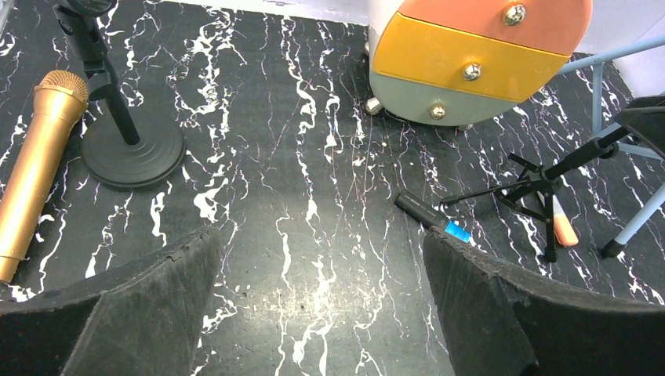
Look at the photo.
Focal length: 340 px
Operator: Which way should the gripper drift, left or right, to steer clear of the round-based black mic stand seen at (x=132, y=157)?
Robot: right
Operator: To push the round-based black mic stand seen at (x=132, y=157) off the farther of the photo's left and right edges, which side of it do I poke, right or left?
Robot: left
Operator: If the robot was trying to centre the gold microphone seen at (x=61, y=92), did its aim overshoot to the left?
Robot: no
